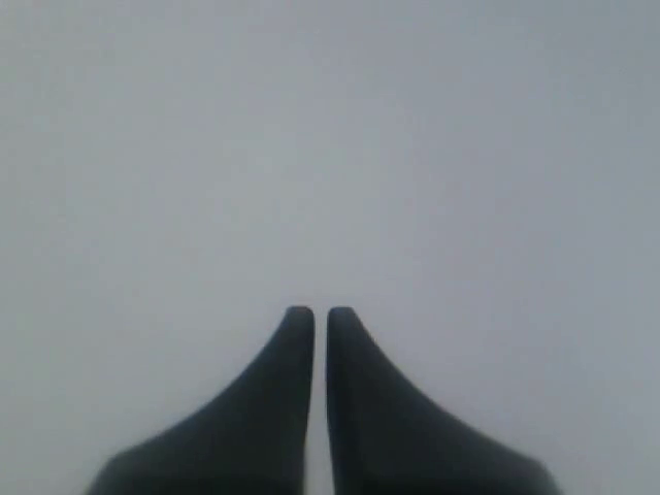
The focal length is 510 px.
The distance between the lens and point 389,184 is 10 in.
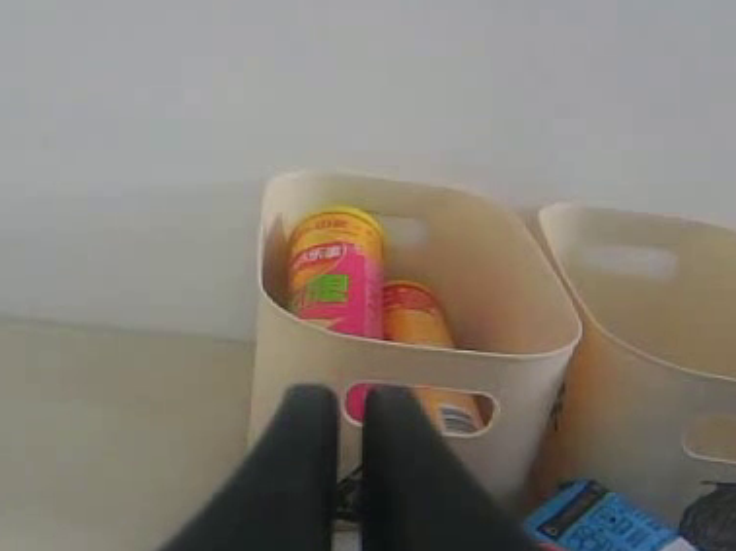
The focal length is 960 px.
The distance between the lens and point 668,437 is 20 in.
